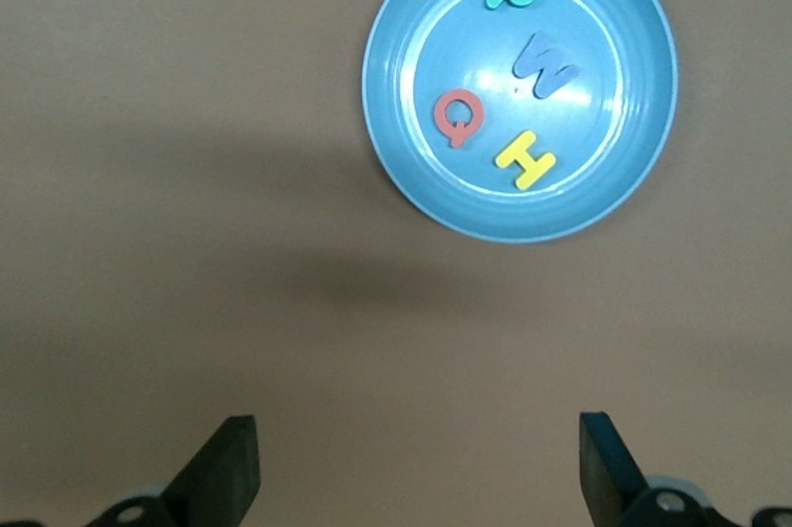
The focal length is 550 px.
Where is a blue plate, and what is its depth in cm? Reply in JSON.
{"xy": [519, 78], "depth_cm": 35.7}
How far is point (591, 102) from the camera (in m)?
0.359
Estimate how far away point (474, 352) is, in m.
0.398
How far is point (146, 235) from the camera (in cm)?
38.4
